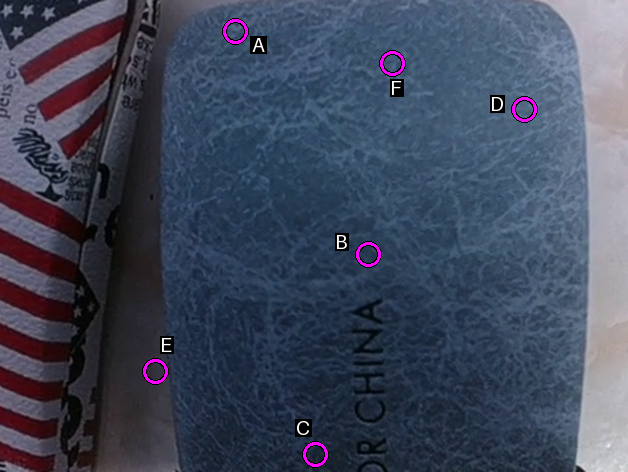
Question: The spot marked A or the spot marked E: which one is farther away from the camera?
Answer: the spot marked E

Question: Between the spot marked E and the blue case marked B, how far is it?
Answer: 6.8 centimetres

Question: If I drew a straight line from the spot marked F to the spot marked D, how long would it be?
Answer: 2.0 centimetres

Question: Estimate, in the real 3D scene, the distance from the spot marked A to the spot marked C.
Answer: 6.4 centimetres

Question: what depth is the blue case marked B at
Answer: 7.2 centimetres

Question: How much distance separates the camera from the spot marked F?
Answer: 7.1 centimetres

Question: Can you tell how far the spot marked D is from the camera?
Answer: 6.9 centimetres

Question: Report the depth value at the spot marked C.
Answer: 7.4 centimetres

